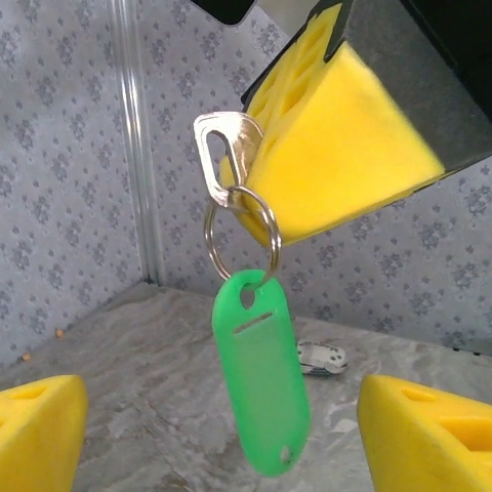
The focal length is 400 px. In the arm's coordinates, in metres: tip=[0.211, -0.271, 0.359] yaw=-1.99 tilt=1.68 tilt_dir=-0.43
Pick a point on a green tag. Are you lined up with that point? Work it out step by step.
Green tag: at (255, 337)
Spot straight below the gripper: (221, 397)
Offset right in the image ≈ 0.009 m
Offset up in the image ≈ 0.009 m
Image right, in the arm's axes = (cos(yaw), sin(yaw)) = (cos(-1.99), sin(-1.99)) = (-0.407, -0.913)
Image up, in the arm's axes = (-sin(yaw), cos(yaw)) = (0.913, -0.407)
Move = offset right × image right + offset up × image up = 0.009 × (-0.407, -0.913) + 0.009 × (0.913, -0.407) = (0.005, -0.012) m
Target = tip + move = (0.211, -0.271) + (0.005, -0.012) = (0.216, -0.283) m
Length of the move = √(0.005² + (-0.012)²) = 0.013 m
Lined up (within 0.02 m)? 0.013 < 0.02, so yes
